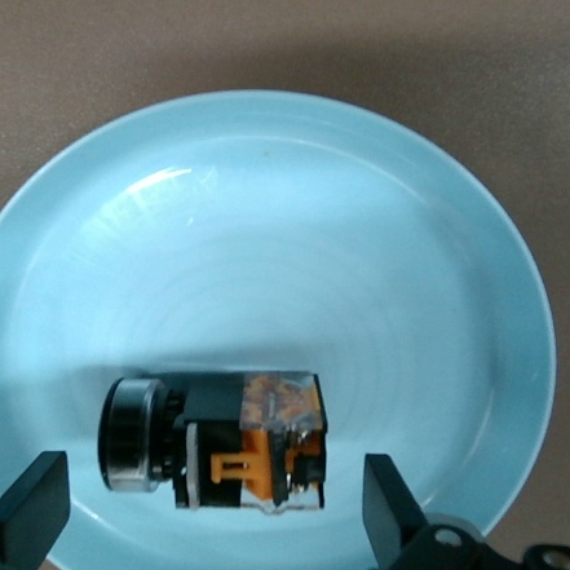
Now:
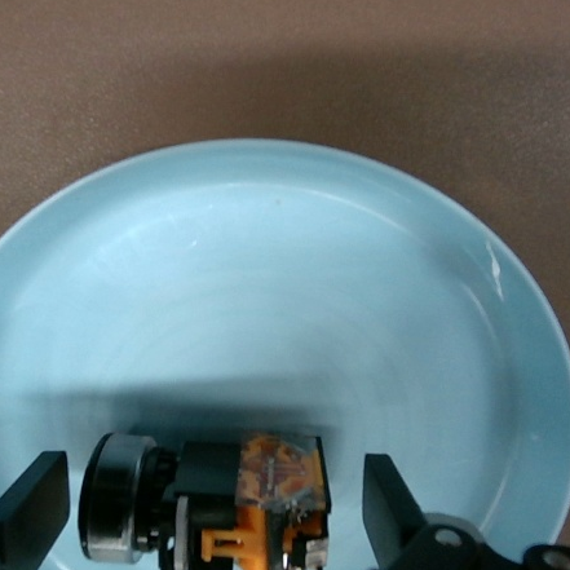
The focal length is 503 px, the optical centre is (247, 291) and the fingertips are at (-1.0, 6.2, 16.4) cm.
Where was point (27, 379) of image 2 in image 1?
[44, 338]
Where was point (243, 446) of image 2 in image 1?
[246, 384]
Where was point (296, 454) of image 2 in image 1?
[295, 388]
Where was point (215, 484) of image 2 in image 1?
[220, 410]
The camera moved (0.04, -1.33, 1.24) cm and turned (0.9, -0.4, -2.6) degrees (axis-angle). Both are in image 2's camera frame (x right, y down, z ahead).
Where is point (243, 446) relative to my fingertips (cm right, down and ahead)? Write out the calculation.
Match in image 1: (246, 384)
Lens distortion: small
Without the rotation = (246, 384) rotated by (-0.9, 0.4, 2.6) degrees = (245, 392)
Disparity in y = 392 - 446 = -54 px
Pixels from centre = 392 - 291 = 101 px
Depth = (focal length * move down - pixels from centre * move ahead) / disparity = (503 * (-1.33) - 101 * 1.24) / (-54) = (-668.99 - 125.24) / (-54) = -794.23 / (-54) = 14.7 cm
Right of the camera = (x - centre x) * depth / focal length = (243 - 247) * 14.7 / 503 = -0.1 cm
Down from the camera = (y - centre y) * depth / focal length = (446 - 291) * 14.7 / 503 = 4.5 cm
Offset = (right, down, depth) - fingertips = (-0.1, 4.5, 14.7) - (-1.0, 6.2, 16.4) = (0.9, -1.7, -1.7) cm
Is that point where the fingertips would close? maybe
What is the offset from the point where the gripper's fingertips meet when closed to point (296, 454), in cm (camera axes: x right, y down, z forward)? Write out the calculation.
Match in image 1: (295, 388)
Lens distortion: small
Without the rotation = (295, 388) rotated by (-0.9, 0.4, 2.6) degrees = (294, 398)
Disparity in y = 398 - 454 = -56 px
Pixels from centre = 398 - 291 = 107 px
Depth = (focal length * move down - pixels from centre * move ahead) / disparity = (503 * (-1.33) - 107 * 1.24) / (-56) = (-668.99 - 132.68) / (-56) = -801.67 / (-56) = 14.3 cm
Right of the camera = (x - centre x) * depth / focal length = (296 - 247) * 14.3 / 503 = 1.4 cm
Down from the camera = (y - centre y) * depth / focal length = (454 - 291) * 14.3 / 503 = 4.6 cm
Offset = (right, down, depth) - fingertips = (1.4, 4.6, 14.3) - (-1.0, 6.2, 16.4) = (2.4, -1.6, -2.1) cm
Is that point where the fingertips would close? maybe
